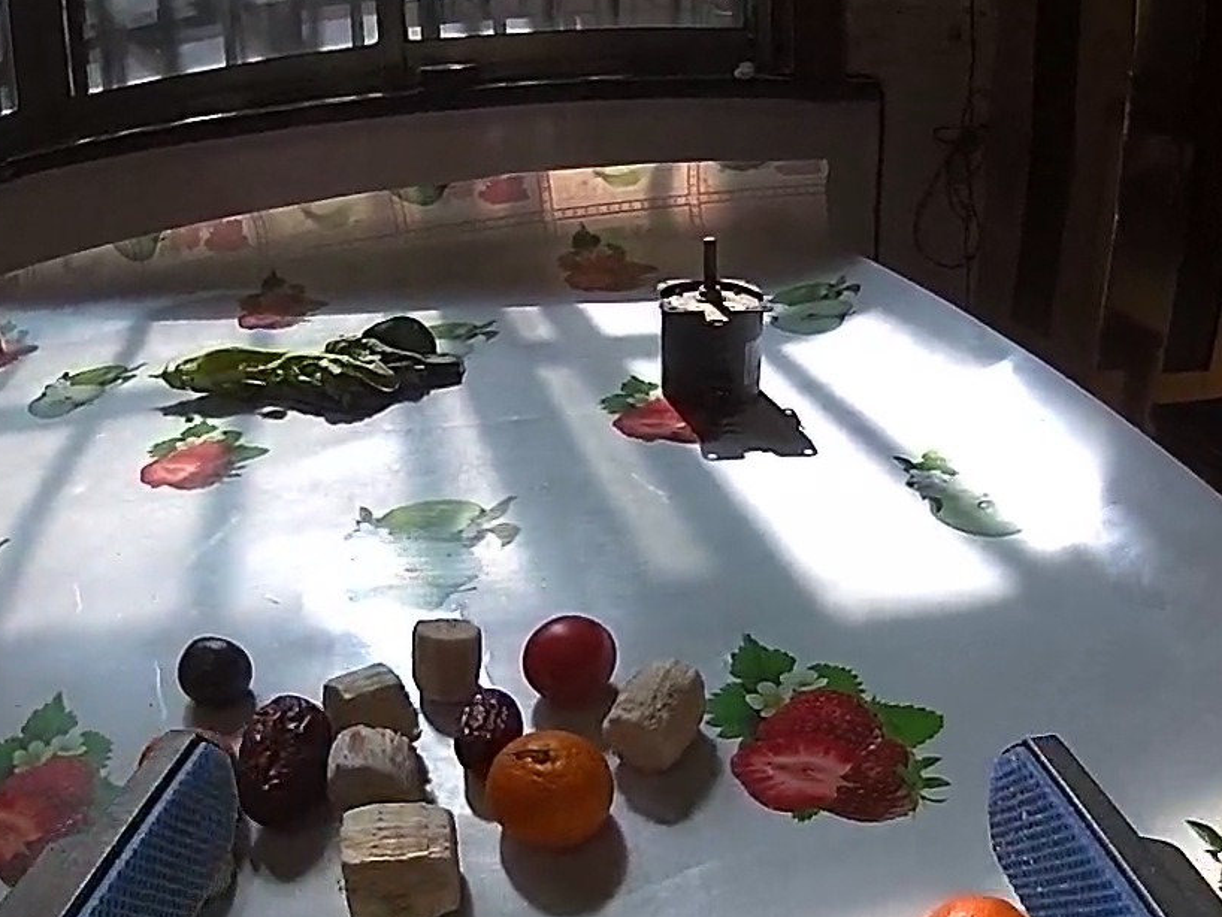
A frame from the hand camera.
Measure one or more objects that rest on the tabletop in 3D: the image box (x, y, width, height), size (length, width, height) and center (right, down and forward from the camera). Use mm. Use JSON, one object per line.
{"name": "orange tangerine", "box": [484, 730, 130, 120], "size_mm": [32, 25, 29], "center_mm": [-16, 96, 244]}

